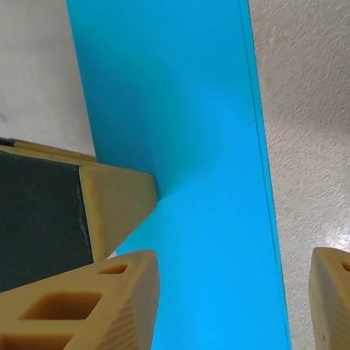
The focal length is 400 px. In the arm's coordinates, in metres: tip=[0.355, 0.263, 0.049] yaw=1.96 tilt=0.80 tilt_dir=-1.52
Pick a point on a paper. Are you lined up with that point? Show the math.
Paper: pixel (175, 87)
Where the gripper would land, going straight down: (321, 216)
Error right in the picture ≈ -0.067 m
Error up in the picture ≈ 0.033 m
Picture right, in the arm's axes = (cos(yaw), sin(yaw)) = (cos(1.96), sin(1.96)) = (-0.379, 0.925)
Picture up, in the arm's axes = (-sin(yaw), cos(yaw)) = (-0.925, -0.379)
Move = error right × picture right + error up × picture up = -0.067 × (-0.379, 0.925) + 0.033 × (-0.925, -0.379) = (-0.005, -0.074) m
New position = tip + move = (0.355, 0.263) + (-0.005, -0.074) = (0.350, 0.189) m
Length of the move = √((-0.005)² + (-0.074)²) = 0.074 m
Lined up (within 0.02 m)? 0.074 ≥ 0.02, so no
